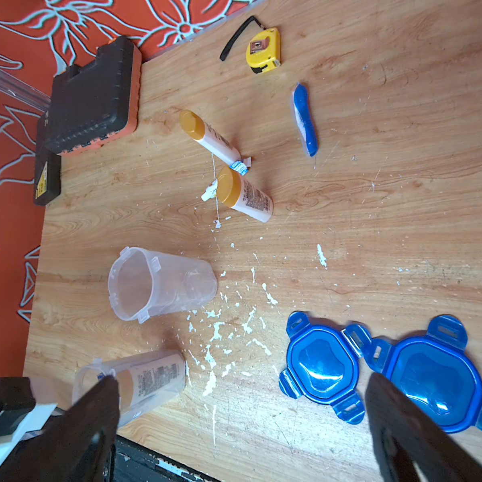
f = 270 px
From the tips of the fingers, how far forward along the approach axis is the toothbrush?
Answer:
34.9 cm
In the tool frame, what is the left/right and up/down move toward the toothbrush?
Answer:
8.3 cm to the right and 5.4 cm up
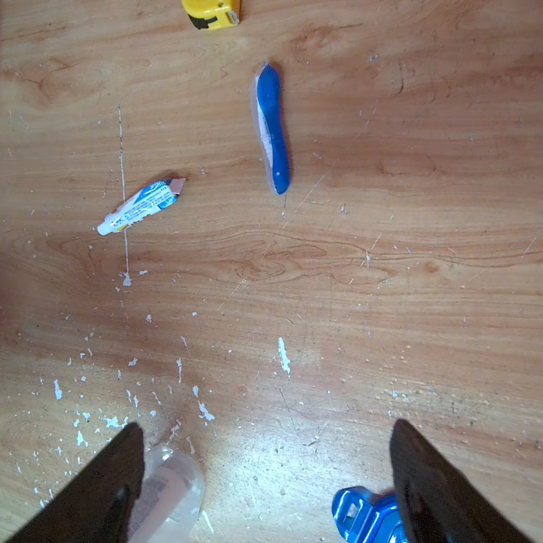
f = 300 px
From the tips of the fingers, how far forward along the approach axis is the toothpaste tube?
Answer:
21.9 cm
In the tool frame, what is the left/right and up/down move toward the blue toothbrush?
Answer:
0.0 cm to the right and 6.9 cm up
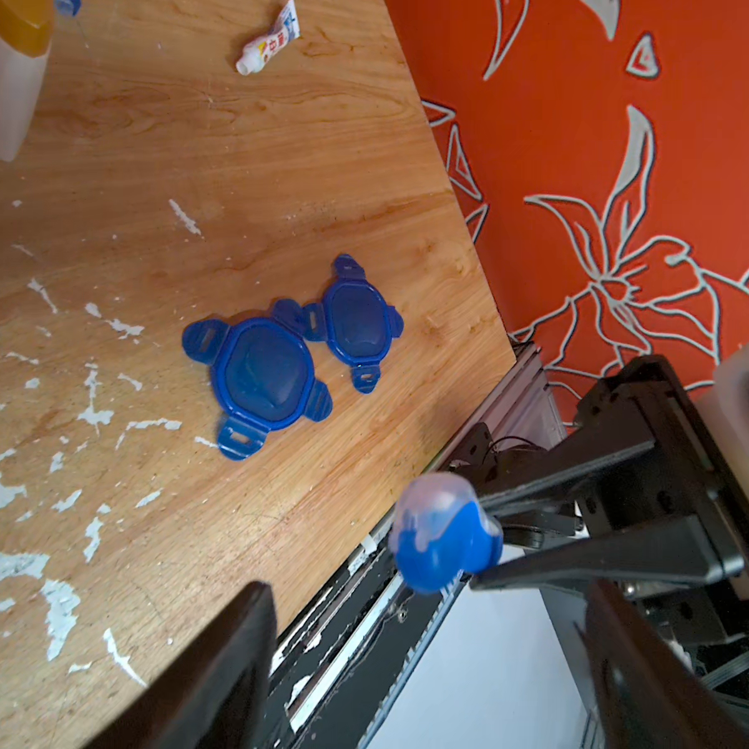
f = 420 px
From the tips of the fingers, how far forward along the approach axis is the larger lid located at (265,376)?
Answer:
23.6 cm
